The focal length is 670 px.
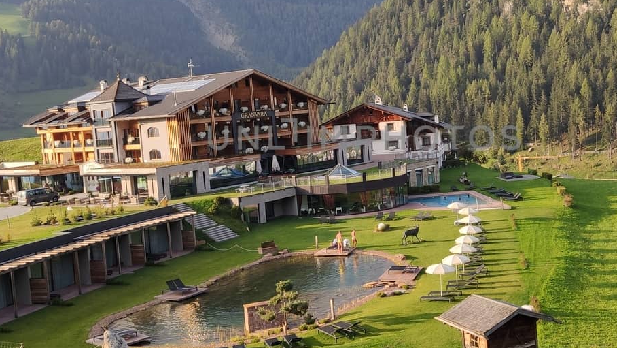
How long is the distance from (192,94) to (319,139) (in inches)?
550

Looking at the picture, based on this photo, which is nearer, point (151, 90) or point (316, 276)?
point (316, 276)

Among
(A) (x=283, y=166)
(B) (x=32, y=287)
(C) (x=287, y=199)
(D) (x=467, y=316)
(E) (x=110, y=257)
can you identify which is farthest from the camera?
(A) (x=283, y=166)

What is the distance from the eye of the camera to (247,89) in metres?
58.1

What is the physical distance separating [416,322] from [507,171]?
145 feet

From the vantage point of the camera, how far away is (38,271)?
105 feet

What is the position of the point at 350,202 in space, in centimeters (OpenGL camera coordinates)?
(315, -207, -4921)

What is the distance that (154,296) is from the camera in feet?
103

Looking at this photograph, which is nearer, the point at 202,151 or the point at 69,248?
the point at 69,248

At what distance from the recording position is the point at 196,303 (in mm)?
29750

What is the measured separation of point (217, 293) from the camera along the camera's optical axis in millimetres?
31176

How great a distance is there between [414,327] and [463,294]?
4046mm

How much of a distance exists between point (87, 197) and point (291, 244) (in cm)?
1756

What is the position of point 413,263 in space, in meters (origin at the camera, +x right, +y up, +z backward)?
(5.05, -4.29, -32.08)

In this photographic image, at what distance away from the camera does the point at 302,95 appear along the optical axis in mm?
61883

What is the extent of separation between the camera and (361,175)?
48533 millimetres

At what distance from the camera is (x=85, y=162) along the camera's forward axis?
197 ft

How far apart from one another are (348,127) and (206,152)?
2010 cm

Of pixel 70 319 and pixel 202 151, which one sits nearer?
pixel 70 319

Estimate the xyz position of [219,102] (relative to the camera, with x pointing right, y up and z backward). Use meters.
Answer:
(-7.37, 5.97, -56.07)

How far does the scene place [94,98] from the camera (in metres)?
60.0

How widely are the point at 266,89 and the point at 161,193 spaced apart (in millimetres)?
16275

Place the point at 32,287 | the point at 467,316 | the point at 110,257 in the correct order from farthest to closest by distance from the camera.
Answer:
the point at 110,257, the point at 32,287, the point at 467,316
